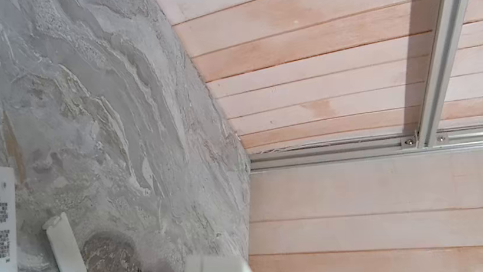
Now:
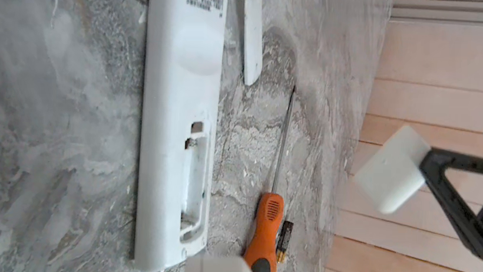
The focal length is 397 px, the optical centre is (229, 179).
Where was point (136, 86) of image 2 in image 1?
out of view
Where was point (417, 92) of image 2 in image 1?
[291, 227]
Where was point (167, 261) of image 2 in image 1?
out of view
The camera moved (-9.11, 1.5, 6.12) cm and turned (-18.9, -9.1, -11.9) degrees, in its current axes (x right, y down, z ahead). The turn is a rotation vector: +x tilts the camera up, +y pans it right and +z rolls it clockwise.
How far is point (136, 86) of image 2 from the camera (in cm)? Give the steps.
Match in image 1: out of view, so can't triangulate
Depth ~ 18.7 cm
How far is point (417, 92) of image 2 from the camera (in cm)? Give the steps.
Match in image 1: (291, 227)
Lens distortion: small, but non-square pixels can throw off triangulation
Depth ~ 78.1 cm
